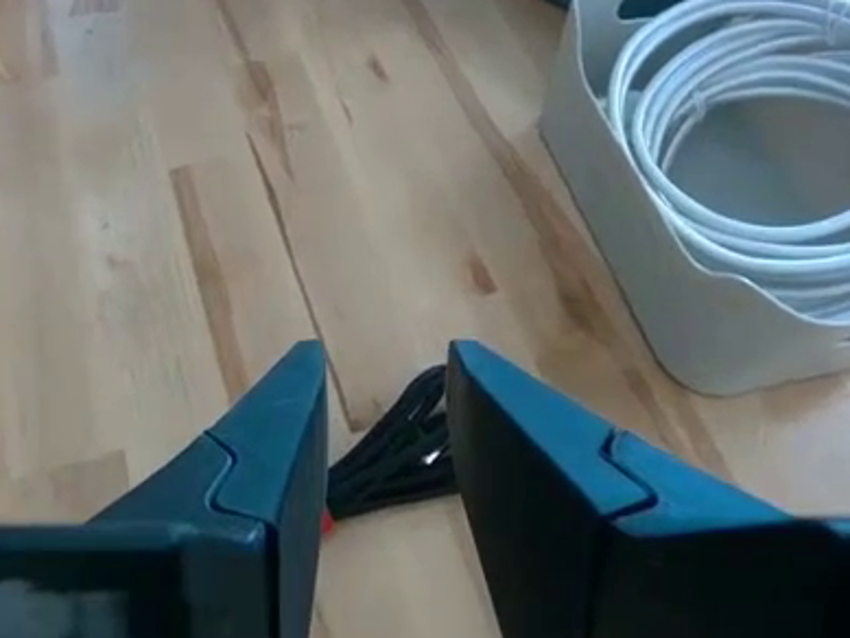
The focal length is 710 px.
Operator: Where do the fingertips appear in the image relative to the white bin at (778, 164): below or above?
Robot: below
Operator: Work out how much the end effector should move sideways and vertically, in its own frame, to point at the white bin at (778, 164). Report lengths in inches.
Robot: right: 8.8 inches and down: 1.2 inches
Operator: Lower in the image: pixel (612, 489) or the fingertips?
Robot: pixel (612, 489)
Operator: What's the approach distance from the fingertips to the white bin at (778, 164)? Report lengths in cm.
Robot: approximately 27.3 centimetres
